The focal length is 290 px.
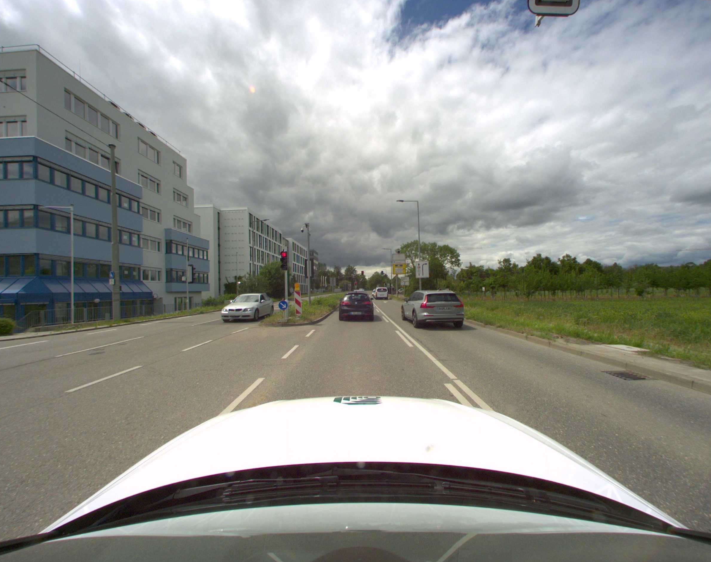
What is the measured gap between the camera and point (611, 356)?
5605mm

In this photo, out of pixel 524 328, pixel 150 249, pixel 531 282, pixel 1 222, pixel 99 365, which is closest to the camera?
pixel 99 365

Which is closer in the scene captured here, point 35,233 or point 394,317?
point 394,317

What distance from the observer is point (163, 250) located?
120 feet

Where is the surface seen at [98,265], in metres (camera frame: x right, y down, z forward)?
(-23.97, -1.38, 26.65)

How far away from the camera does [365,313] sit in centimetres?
1343

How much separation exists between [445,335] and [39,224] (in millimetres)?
30655

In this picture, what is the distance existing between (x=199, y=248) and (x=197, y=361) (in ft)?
139

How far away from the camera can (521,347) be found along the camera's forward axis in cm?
718

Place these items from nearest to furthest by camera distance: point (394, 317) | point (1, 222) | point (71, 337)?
point (71, 337)
point (394, 317)
point (1, 222)

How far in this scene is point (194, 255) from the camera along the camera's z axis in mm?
41768

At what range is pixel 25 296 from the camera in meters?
20.6

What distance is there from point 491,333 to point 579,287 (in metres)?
35.9

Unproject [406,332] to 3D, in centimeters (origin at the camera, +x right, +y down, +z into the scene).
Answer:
(178, 178, 999)

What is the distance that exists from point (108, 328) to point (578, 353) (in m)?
19.2

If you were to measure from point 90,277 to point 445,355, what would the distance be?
107ft

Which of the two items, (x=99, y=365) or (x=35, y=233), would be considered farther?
(x=35, y=233)

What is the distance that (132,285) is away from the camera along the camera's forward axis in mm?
29913

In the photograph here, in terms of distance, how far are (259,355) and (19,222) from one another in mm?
28363

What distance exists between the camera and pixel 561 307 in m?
22.3

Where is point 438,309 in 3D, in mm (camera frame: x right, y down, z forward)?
(3003, 1001, 10388)

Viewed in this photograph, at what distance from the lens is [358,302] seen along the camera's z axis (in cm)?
1346
